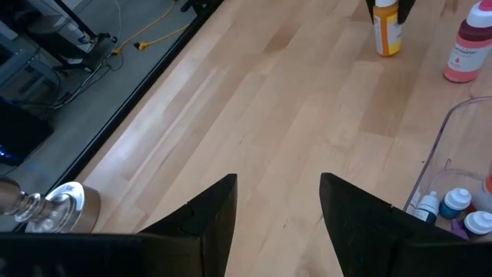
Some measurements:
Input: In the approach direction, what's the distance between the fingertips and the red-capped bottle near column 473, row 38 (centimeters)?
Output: The axial distance from the jaws to the red-capped bottle near column 473, row 38 is 20.3 cm.
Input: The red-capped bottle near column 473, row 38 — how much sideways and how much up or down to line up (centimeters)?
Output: Centering the claw on the red-capped bottle near column 473, row 38 means moving it 24.1 cm right and 7.0 cm up.
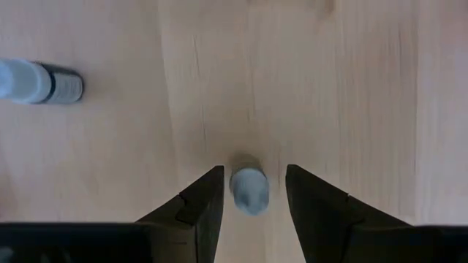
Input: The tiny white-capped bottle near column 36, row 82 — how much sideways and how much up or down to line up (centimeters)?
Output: Centering the claw on the tiny white-capped bottle near column 36, row 82 means moving it 9.3 cm left and 4.2 cm up.
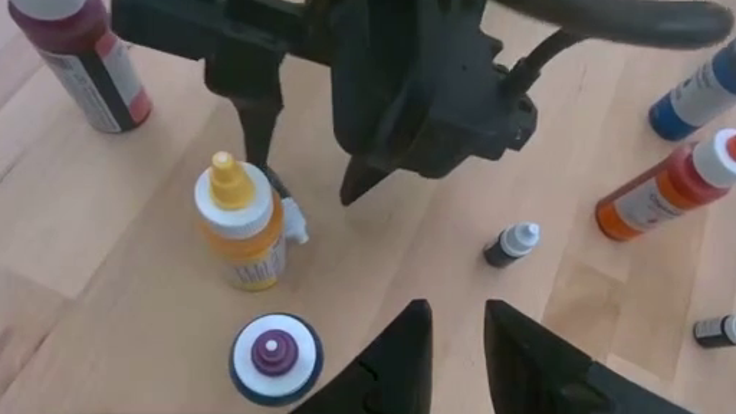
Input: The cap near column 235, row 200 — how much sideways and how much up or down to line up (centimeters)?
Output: Centering the claw on the cap near column 235, row 200 means moving it 6.9 cm left and 1.4 cm up.
